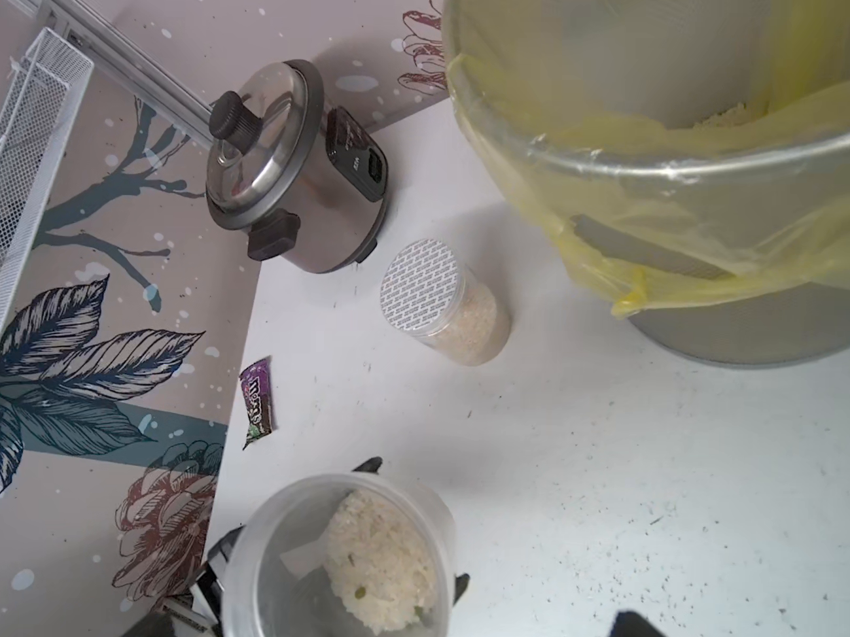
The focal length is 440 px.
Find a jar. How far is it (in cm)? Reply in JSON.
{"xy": [440, 305], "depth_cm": 37.8}
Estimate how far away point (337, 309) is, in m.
0.637
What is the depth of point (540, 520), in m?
0.405
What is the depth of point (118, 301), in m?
0.666
